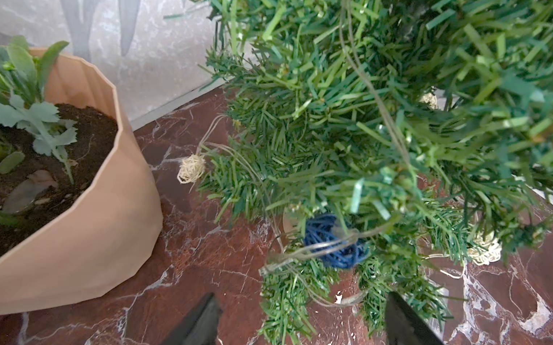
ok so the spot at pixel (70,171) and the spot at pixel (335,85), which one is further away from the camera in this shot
the spot at pixel (70,171)
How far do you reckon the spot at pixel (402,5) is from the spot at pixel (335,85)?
about 46 millimeters
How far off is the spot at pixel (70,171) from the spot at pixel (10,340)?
about 189 millimeters
